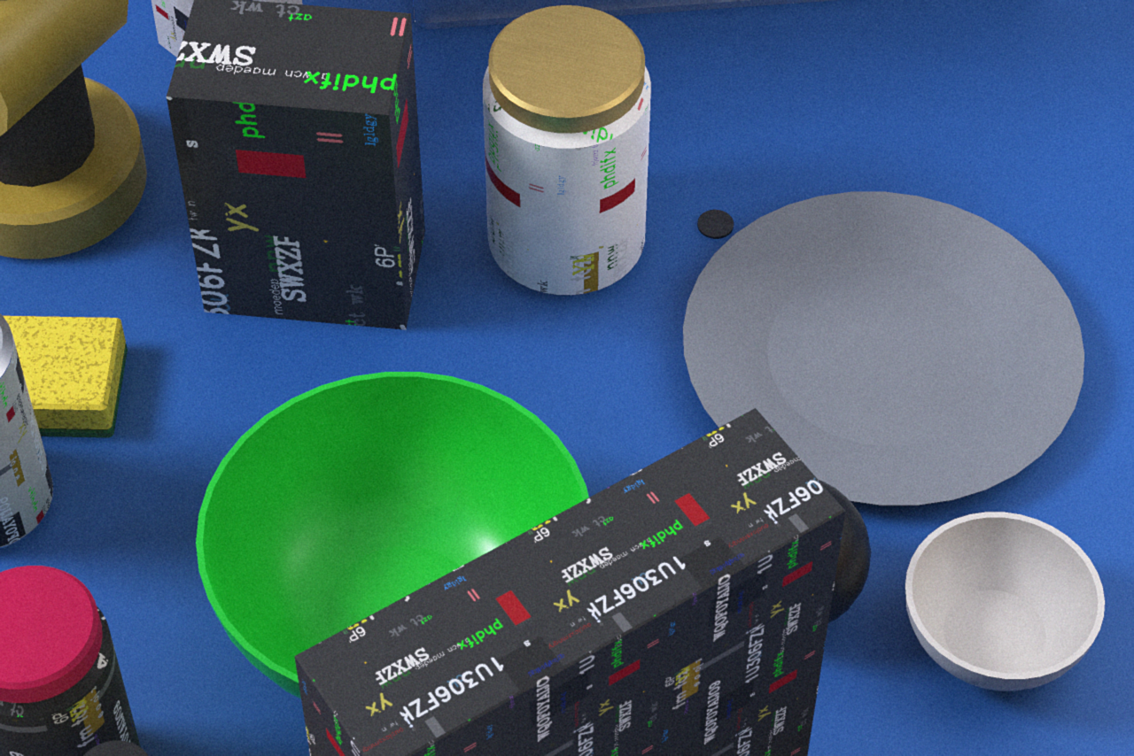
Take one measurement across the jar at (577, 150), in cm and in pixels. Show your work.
Physical size ~ 8.1 cm
Edge pixels: (485, 150), (648, 150)
Apparent size = 648 - 485 = 163 px
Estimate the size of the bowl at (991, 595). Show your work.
Physical size ~ 9.0 cm
Edge pixels: (912, 556), (1091, 645)
Apparent size = sqrt((1091 - 912)**2 + (645 - 556)**2) = 200 px
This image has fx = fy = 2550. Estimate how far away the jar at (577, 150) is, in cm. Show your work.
Depth = focal length * physical size / apparent size = 2550 * 8.1 / 163 = 126.7 cm
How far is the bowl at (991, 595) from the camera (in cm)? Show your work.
Depth = focal length * physical size / apparent size = 2550 * 9.0 / 200 = 114.8 cm
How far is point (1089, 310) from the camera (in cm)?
131.5
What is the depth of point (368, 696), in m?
0.858
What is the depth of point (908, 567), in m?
1.173
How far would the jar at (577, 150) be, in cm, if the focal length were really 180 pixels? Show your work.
Depth = focal length * physical size / apparent size = 180 * 8.1 / 163 = 8.9 cm
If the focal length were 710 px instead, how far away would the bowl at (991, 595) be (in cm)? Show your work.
Depth = focal length * physical size / apparent size = 710 * 9.0 / 200 = 31.9 cm
